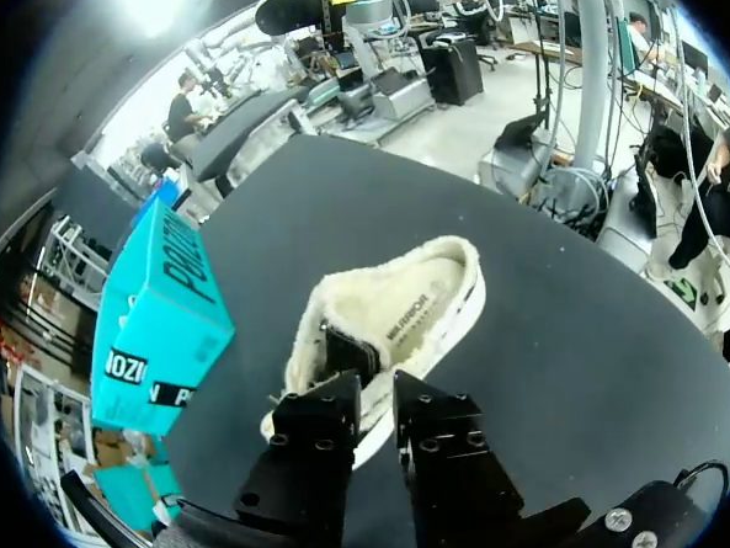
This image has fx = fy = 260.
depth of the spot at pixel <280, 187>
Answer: 19.4 inches
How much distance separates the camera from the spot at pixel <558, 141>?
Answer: 45.3 inches
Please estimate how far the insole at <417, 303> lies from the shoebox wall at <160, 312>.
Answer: 11.6 inches
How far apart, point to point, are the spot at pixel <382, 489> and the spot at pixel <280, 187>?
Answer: 20.6 inches
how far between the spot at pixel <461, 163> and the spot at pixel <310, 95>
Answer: 89.9 inches
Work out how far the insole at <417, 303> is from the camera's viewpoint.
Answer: 9.2 inches
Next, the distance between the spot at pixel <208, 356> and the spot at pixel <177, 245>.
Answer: 8.2 inches
